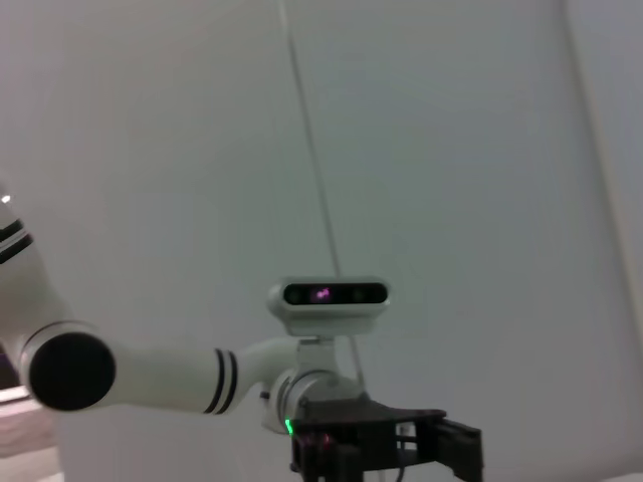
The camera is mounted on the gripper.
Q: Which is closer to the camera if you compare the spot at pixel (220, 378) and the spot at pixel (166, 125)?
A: spot at pixel (220, 378)
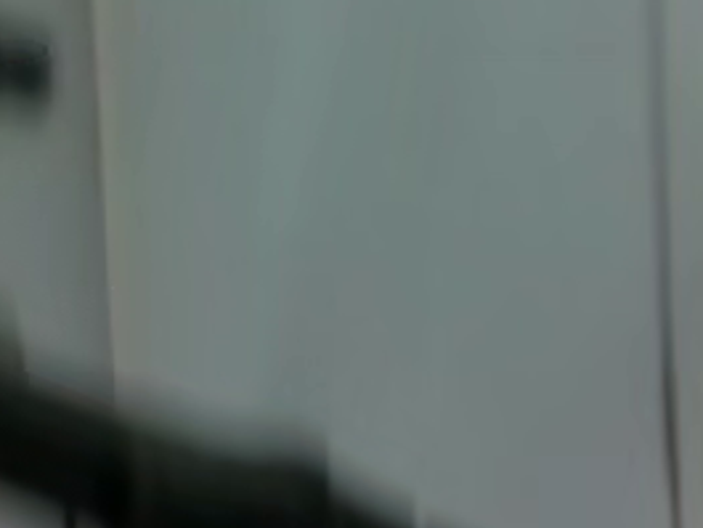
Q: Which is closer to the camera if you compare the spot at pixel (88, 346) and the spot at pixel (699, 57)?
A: spot at pixel (699, 57)
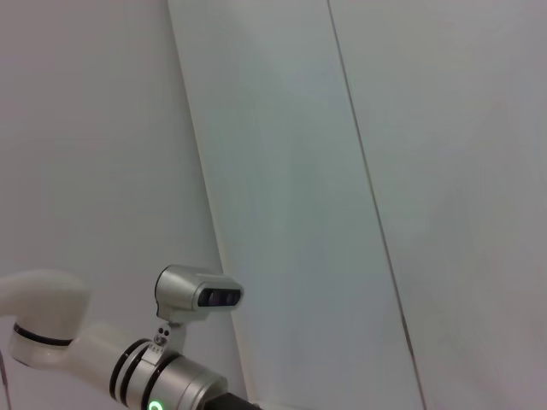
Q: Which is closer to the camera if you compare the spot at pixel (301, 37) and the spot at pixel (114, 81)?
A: spot at pixel (301, 37)
